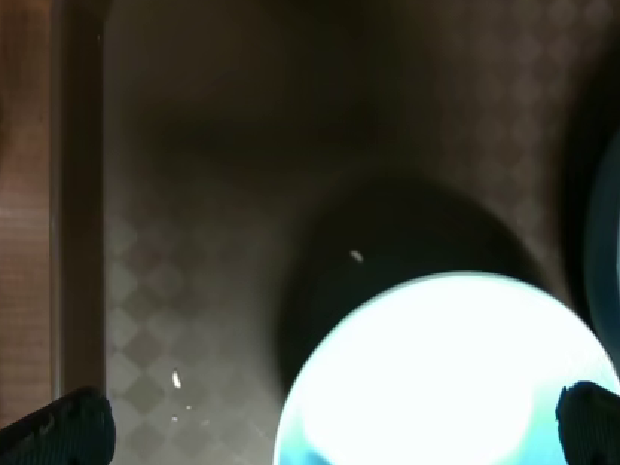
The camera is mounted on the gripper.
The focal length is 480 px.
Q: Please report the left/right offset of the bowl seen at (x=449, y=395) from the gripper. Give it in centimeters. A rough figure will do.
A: right by 5 cm
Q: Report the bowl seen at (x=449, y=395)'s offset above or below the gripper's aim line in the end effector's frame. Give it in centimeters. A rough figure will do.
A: down by 7 cm
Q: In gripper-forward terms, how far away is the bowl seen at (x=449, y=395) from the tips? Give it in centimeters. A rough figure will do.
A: about 8 cm
